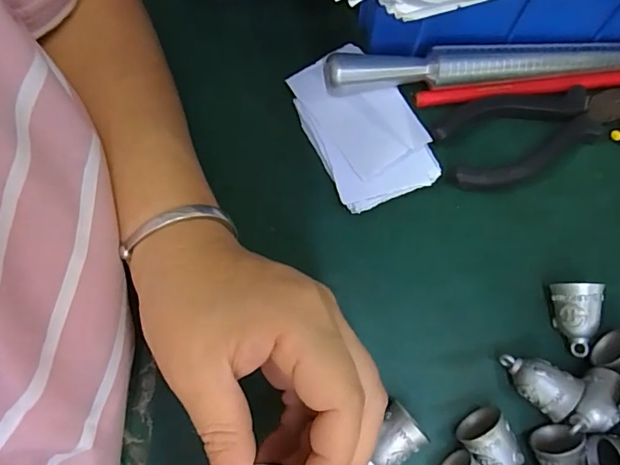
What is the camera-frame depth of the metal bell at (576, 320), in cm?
24.9
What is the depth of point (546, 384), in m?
0.230
